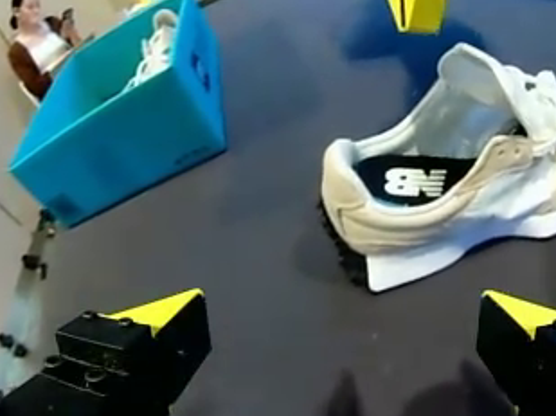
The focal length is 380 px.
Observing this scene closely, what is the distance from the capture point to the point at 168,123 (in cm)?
44.4

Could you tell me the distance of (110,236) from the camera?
0.489 meters

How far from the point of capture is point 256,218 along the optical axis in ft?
1.323

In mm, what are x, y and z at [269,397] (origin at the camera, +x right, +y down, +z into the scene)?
(-13, 155, 286)

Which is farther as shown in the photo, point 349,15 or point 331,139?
point 349,15

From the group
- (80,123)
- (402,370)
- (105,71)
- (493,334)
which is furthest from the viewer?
(105,71)

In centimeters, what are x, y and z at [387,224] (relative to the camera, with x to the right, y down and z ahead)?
(7.1, 1.1, 24.1)

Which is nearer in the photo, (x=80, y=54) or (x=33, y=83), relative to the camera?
(x=80, y=54)

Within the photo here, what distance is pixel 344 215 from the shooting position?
25.3cm

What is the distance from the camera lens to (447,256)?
0.275 m

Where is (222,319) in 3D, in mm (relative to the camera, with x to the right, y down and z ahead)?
(-54, 105, 347)

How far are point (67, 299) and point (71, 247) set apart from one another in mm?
93

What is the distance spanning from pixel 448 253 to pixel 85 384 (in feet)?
0.886

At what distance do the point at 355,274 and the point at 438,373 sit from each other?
0.346ft

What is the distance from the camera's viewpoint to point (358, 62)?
501 mm

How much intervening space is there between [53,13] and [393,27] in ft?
8.536

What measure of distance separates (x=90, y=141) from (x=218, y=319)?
0.273m

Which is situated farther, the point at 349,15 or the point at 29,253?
the point at 29,253

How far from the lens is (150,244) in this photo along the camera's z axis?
0.448 metres

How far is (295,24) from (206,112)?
1.041 ft

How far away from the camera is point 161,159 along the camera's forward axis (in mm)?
483

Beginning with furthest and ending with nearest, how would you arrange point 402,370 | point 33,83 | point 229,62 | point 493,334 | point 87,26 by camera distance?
1. point 87,26
2. point 33,83
3. point 229,62
4. point 402,370
5. point 493,334

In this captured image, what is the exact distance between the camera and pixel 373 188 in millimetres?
257
